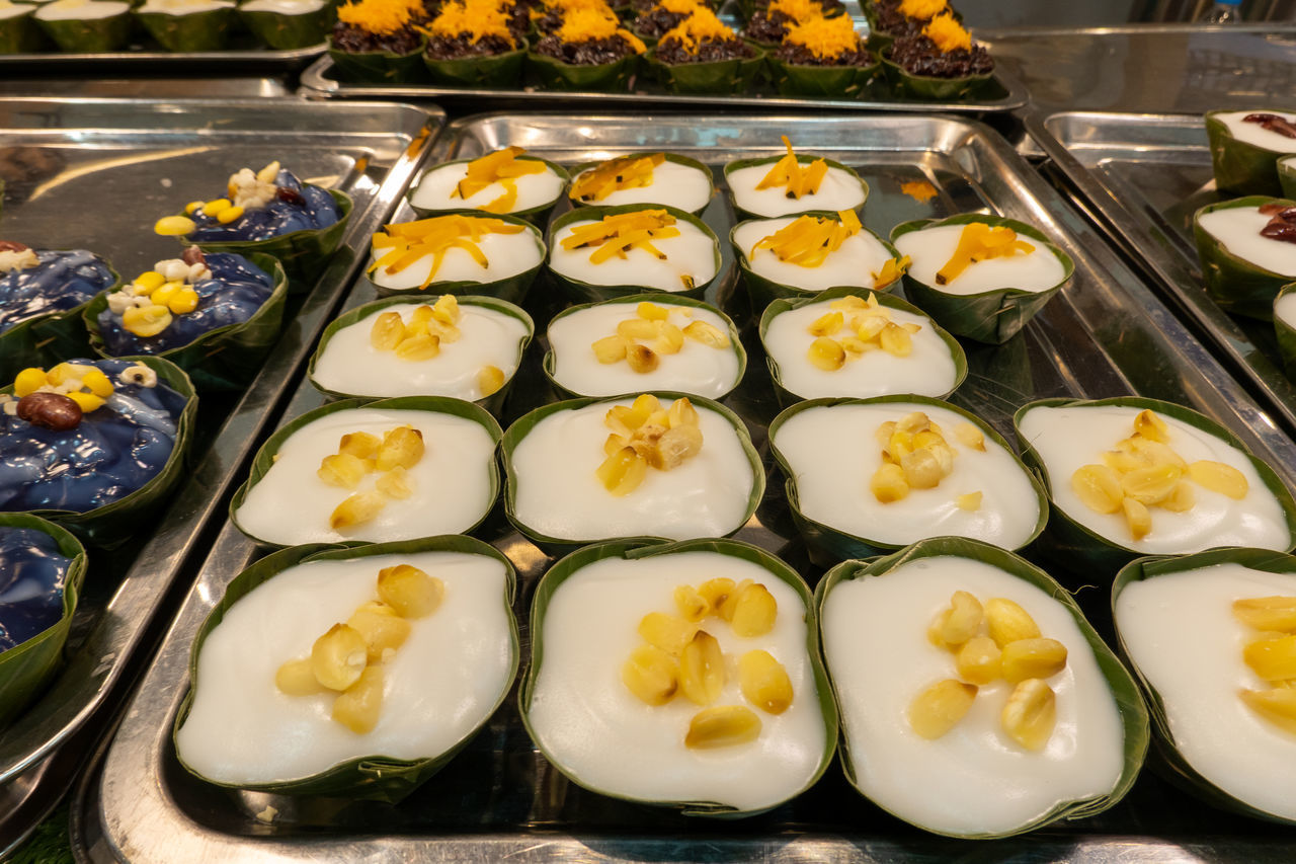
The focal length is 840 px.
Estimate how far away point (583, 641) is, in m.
0.178
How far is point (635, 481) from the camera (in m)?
0.207
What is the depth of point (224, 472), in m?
0.236
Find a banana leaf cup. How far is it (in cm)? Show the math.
Pixel: (373, 766)
Edge pixels: (198, 779), (512, 571)
Apparent span = √((512 - 198)² + (779 - 571)²) = 377 px
Physical span ≈ 7.5 cm
Depth = focal length · physical span / apparent span = 840 · 7.5 / 377 = 16.7 cm
